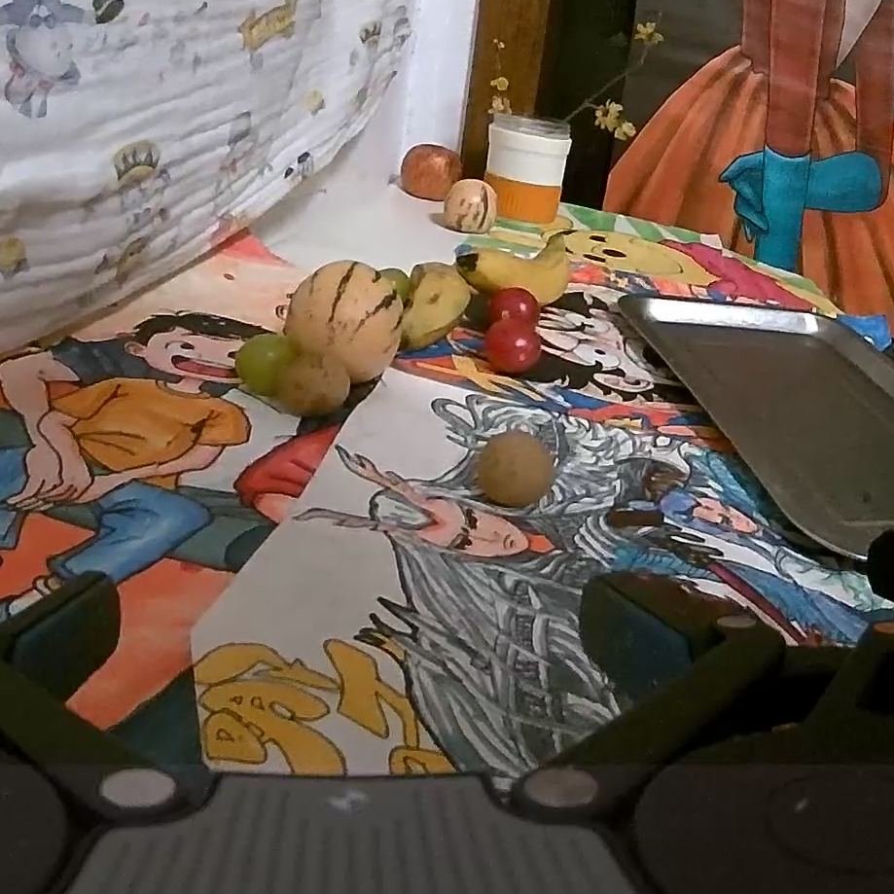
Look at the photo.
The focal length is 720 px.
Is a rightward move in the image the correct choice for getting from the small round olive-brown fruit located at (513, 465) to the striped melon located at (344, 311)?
no
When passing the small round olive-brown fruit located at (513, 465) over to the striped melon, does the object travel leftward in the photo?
yes
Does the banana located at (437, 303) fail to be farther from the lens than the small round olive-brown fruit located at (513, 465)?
no
